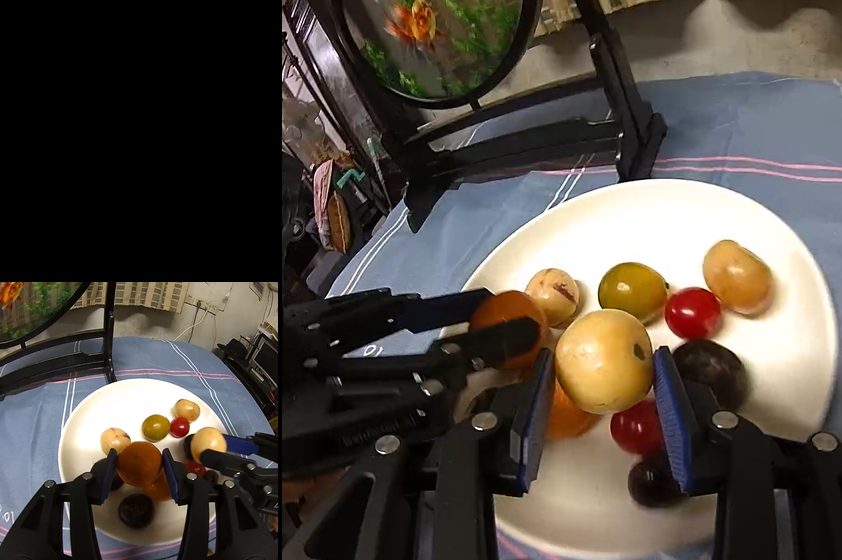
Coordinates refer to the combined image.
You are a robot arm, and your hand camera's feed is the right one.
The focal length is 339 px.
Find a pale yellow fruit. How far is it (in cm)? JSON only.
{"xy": [603, 361], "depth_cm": 10.9}
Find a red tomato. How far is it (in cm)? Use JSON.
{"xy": [638, 426], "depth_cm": 14.8}
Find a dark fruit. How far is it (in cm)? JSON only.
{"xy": [713, 368], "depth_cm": 15.5}
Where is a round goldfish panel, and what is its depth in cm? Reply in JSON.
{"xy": [439, 10], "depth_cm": 23.3}
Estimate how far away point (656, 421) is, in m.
0.146
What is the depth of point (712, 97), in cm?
35.8
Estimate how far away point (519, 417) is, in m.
0.077
